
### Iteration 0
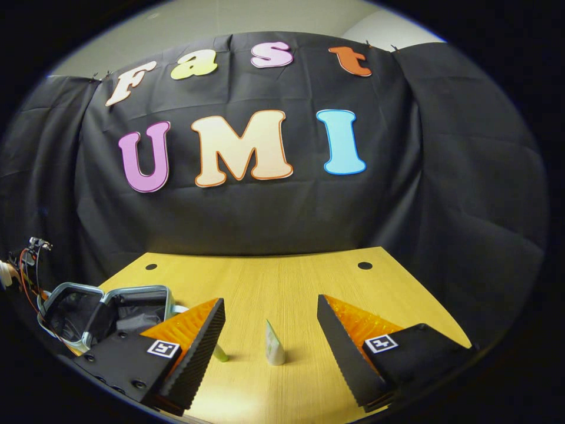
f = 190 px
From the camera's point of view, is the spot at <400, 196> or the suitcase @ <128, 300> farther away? spot at <400, 196>

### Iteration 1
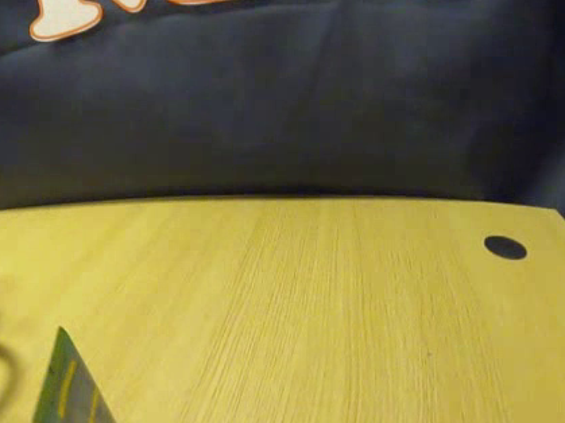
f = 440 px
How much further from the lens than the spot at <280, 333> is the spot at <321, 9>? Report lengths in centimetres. 17.1
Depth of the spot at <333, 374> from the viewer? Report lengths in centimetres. 32.3
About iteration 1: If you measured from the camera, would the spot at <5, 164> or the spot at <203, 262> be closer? spot at <203, 262>
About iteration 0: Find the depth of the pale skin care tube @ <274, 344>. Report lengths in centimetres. 21.8
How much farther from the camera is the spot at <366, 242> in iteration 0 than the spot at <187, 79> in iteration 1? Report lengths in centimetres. 16.8
